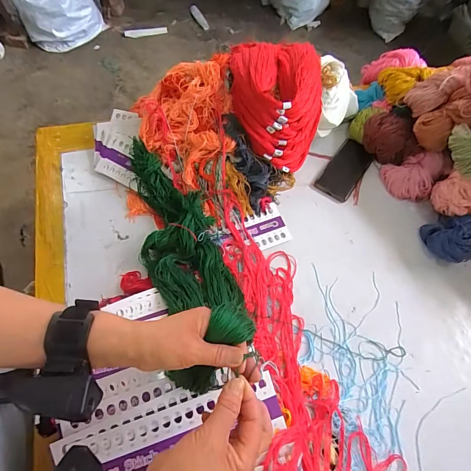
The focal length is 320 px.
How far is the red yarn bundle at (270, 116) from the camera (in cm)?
65.7
